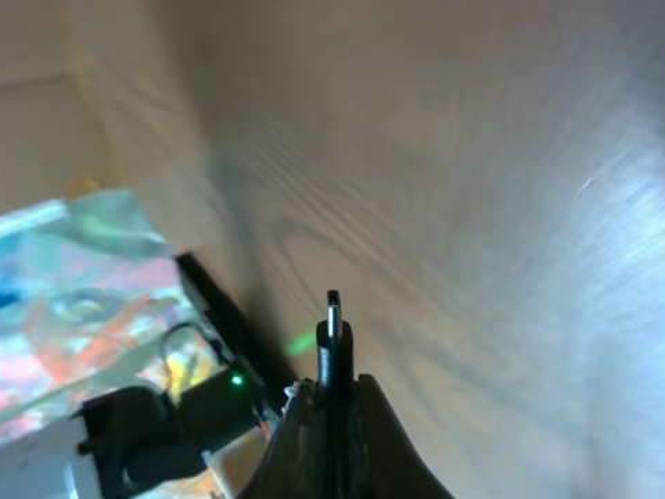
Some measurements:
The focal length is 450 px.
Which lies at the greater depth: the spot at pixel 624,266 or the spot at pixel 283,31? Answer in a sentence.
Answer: Between the spot at pixel 283,31 and the spot at pixel 624,266, the one that lies farther from the camera is the spot at pixel 283,31.
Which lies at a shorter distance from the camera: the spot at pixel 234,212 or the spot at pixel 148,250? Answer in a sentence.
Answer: In the depth comparison of the spot at pixel 234,212 and the spot at pixel 148,250, the closer one is the spot at pixel 234,212.
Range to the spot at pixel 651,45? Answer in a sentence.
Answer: Judging by eye, the spot at pixel 651,45 is 9.3 cm from the camera.
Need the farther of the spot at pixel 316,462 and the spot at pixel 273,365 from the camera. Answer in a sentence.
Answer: Measured from the camera, the farther of the spot at pixel 316,462 and the spot at pixel 273,365 is the spot at pixel 273,365.
